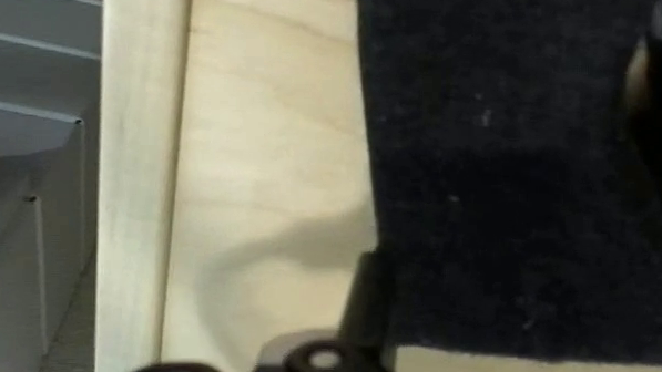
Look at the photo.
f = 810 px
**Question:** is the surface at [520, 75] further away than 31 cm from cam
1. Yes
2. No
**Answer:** 2. No

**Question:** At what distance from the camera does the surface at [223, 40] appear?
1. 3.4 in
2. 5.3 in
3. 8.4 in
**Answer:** 3. 8.4 in

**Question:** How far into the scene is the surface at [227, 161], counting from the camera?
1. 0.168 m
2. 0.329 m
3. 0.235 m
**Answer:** 3. 0.235 m

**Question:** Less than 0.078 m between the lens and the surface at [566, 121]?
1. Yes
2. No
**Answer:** 2. No

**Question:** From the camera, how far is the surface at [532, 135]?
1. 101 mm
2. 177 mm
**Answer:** 2. 177 mm

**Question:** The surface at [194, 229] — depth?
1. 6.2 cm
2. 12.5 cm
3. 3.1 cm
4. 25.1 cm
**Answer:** 4. 25.1 cm

